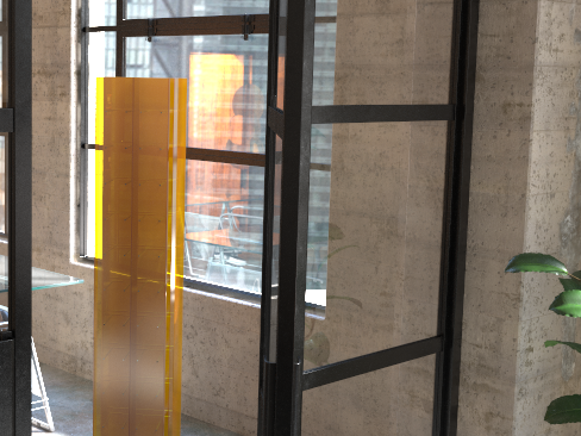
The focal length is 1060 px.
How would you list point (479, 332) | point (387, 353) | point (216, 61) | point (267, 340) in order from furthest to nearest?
point (216, 61), point (479, 332), point (387, 353), point (267, 340)

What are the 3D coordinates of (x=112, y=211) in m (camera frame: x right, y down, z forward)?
(-0.68, -0.02, 4.01)

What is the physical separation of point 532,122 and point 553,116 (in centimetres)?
12

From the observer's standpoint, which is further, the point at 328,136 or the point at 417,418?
the point at 417,418

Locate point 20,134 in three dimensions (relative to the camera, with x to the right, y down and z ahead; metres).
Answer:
(-0.57, -0.18, 2.20)

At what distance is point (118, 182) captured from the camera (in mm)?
3999

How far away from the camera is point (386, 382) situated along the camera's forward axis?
10.9 ft

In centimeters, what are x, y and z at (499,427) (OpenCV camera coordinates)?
(67, 67, 351)

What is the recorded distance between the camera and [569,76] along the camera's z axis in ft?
11.4

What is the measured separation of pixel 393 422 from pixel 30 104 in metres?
1.71

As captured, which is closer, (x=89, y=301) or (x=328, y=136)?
(x=328, y=136)

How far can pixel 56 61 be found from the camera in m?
5.65

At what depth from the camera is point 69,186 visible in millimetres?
5661

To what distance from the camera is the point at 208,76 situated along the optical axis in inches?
196

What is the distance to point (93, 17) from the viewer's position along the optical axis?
5.53 m

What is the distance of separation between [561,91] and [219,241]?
2034 mm

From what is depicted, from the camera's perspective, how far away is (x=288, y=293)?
2.06 meters

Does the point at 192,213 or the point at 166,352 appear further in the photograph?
the point at 192,213

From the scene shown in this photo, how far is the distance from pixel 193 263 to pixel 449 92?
6.85 ft

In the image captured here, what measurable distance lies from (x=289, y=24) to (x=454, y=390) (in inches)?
75.1

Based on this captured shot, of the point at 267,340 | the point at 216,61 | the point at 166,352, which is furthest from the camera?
the point at 216,61

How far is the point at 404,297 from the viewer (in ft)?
11.0

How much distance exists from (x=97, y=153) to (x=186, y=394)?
1.63 meters
